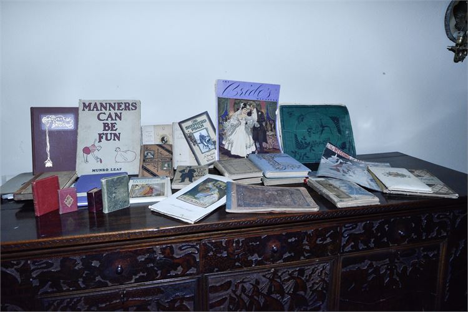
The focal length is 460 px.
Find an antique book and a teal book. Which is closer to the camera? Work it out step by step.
Antique book: pixel (268, 199), depth ~ 134.3 cm
Teal book: pixel (314, 130), depth ~ 171.0 cm
Comparison: 134.3 < 171.0
Closer to the camera: antique book
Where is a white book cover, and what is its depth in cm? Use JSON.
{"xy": [195, 199], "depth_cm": 134.4}
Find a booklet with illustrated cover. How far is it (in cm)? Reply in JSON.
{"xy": [108, 136], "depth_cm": 153.2}
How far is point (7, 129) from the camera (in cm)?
154.5
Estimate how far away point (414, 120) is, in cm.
186.5
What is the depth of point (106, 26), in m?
1.542
